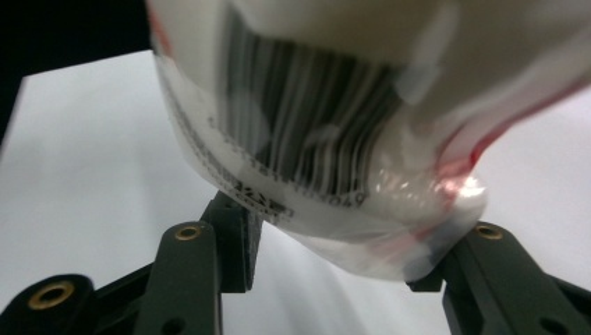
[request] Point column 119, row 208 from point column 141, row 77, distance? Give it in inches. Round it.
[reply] 6 inches
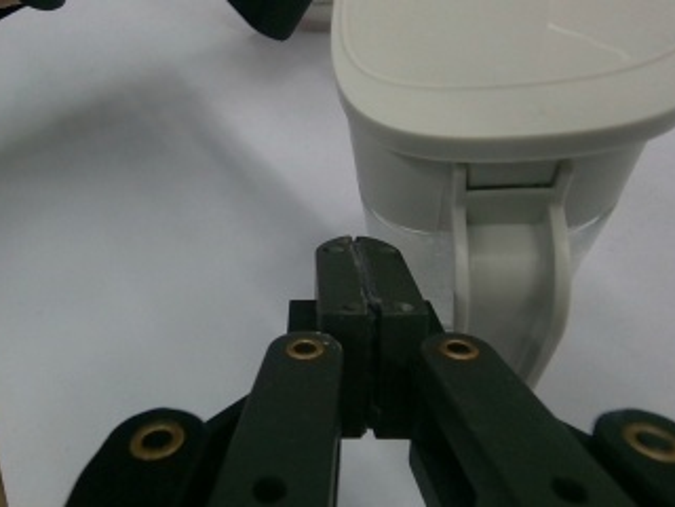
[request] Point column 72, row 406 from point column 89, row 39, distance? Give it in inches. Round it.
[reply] 12 inches
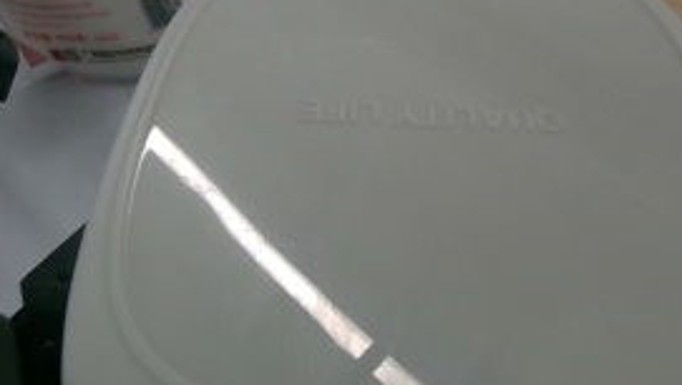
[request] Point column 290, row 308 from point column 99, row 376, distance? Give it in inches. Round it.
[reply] 1 inch
